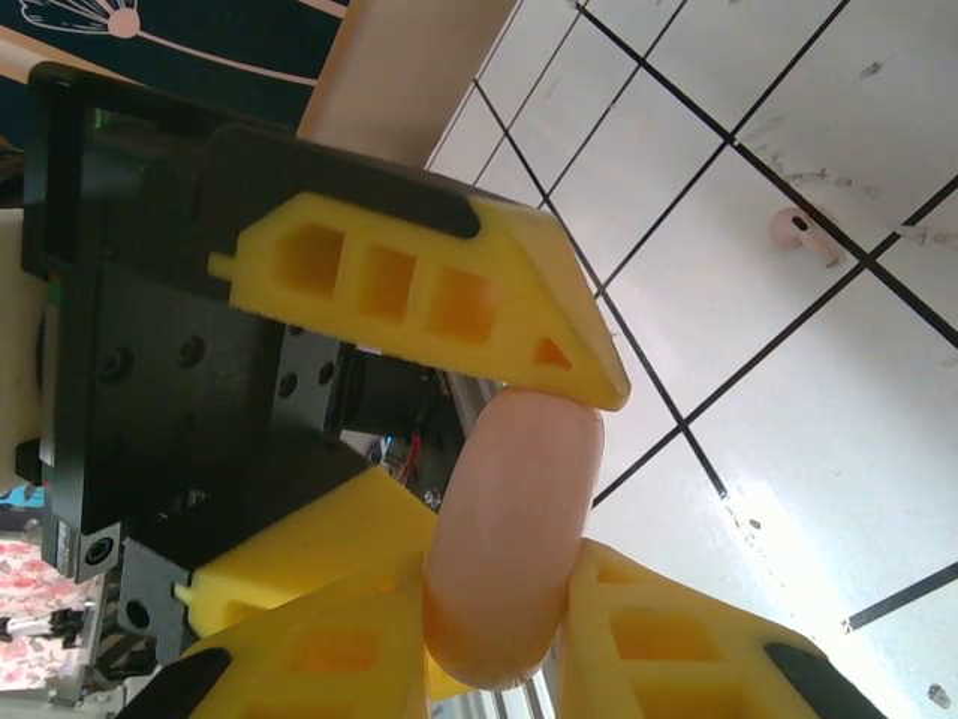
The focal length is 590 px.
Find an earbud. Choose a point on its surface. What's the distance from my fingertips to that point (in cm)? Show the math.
Where the fingertips would meet: at (491, 584), depth ≈ 9.3 cm
Earbud: at (794, 231), depth ≈ 24.3 cm
Forward = object depth - fingertip depth = 24.3 - 9.3 = 15.0 cm
Right of the fingertips ≈ 12.9 cm
Down from the fingertips ≈ -9.0 cm
Total distance = sqrt(forward^2 + right^2 + down^2) = sqrt(15.0^2 + 12.9^2 + (-9.0)^2) = 21.7 cm
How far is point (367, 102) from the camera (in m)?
0.60
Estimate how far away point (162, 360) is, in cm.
10.8
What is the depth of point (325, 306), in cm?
8.8
